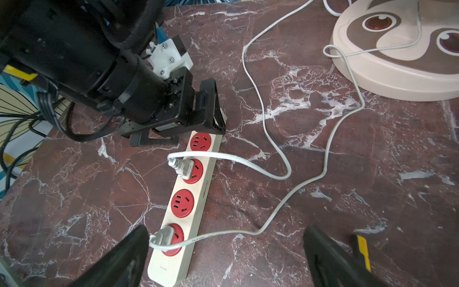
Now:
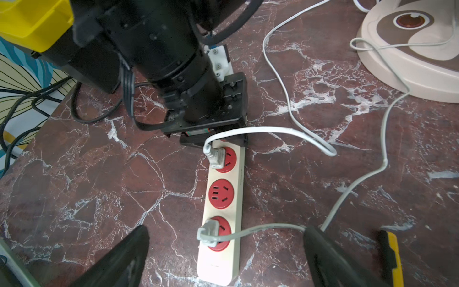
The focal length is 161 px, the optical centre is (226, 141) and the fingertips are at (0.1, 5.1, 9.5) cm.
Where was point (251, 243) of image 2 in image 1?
[230, 252]
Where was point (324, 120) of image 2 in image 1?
[299, 126]
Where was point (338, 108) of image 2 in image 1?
[312, 113]
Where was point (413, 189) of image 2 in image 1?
[386, 191]
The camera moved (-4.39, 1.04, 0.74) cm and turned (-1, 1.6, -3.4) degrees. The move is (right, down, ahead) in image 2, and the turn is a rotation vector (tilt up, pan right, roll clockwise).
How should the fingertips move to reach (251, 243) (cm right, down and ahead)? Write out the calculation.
In image 1: (230, 252)
Lens distortion: small
Without the rotation = (230, 252) rotated by (1, -1.6, 3.4) degrees = (219, 248)
Disparity in x = 219 - 251 = -32 px
Pixels from centre = 219 - 226 = -7 px
Depth = (focal length · move right - pixels from centre · move ahead) / disparity = (161 · (-4.39) - (-7) · 0.74) / (-32) = (-706.79 - (-5.18)) / (-32) = -701.61 / (-32) = 21.9 cm
Right of the camera ≈ 3.5 cm
Down from the camera ≈ 12.9 cm
Offset = (right, down, depth) - fingertips = (3.5, 12.9, 21.9) - (0.1, 5.1, 9.5) = (3.4, 7.8, 12.4) cm
Between the fingers? no
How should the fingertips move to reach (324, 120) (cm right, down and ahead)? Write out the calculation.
In image 1: (299, 126)
Lens distortion: small
Without the rotation = (299, 126) rotated by (1, -1.6, 3.4) degrees = (295, 128)
Disparity in x = 295 - 324 = -29 px
Pixels from centre = 295 - 226 = 69 px
Depth = (focal length · move right - pixels from centre · move ahead) / disparity = (161 · (-4.39) - 69 · 0.74) / (-29) = (-706.79 - 51.06) / (-29) = -757.85 / (-29) = 26.1 cm
Right of the camera ≈ 16.0 cm
Down from the camera ≈ -3.2 cm
Offset = (right, down, depth) - fingertips = (16.0, -3.2, 26.1) - (0.1, 5.1, 9.5) = (15.9, -8.3, 16.6) cm
Between the fingers? no
